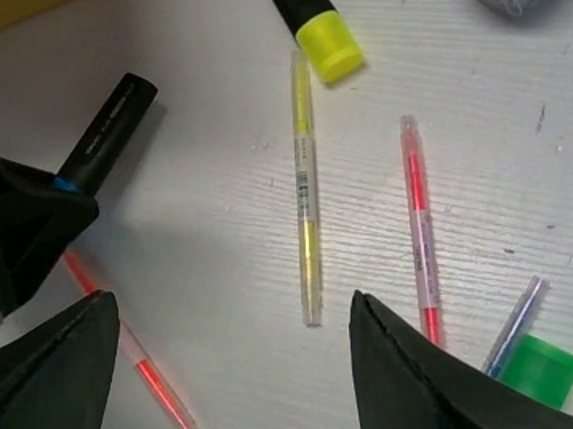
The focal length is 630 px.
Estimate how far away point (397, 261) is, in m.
0.313
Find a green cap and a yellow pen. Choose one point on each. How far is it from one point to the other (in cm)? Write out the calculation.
Green cap: at (541, 372), depth ≈ 26.8 cm
Yellow pen: at (311, 264), depth ≈ 32.4 cm
Offset across the image ≈ 10.4 cm
Depth offset = 32.4 - 26.8 = 5.6 cm
Straight-line distance = √(offset across the image² + depth offset²) = √(10.4² + 5.6²) = 11.8 cm
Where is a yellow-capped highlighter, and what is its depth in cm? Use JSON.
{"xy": [320, 32], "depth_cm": 33.9}
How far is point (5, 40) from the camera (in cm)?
43.5
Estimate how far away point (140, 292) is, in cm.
35.6
